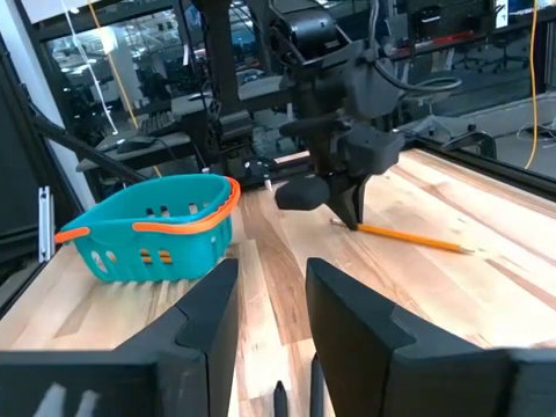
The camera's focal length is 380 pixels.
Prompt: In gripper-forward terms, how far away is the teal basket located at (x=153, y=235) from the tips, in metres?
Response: 0.32 metres.

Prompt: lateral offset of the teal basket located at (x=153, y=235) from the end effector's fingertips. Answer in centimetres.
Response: 12 centimetres to the left.

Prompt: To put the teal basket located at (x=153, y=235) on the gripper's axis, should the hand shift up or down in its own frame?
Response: Down.

